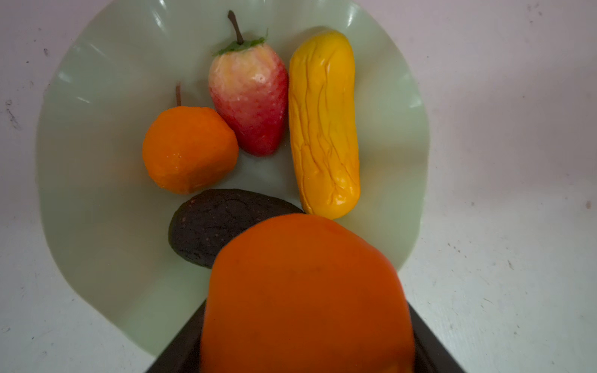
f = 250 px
Along the viewing direction, how far away is the strawberry at (249,102)?
Options: 16.5 cm | 8.0 cm
16.5 cm
Guess how far the small orange at (189,149) is from the lens.
Options: 32.9 cm | 15.3 cm
15.3 cm
How far are the avocado at (210,229) and the strawberry at (249,102) from each other?
Options: 8.0 cm | 4.3 cm
8.0 cm
What distance is there between the small orange at (189,149) and the fruit bowl at (65,164)?
Options: 3.3 cm | 7.1 cm
7.1 cm
Quick one: the avocado at (210,229) nearer the lens than point (328,336)?
Options: Yes | No
No
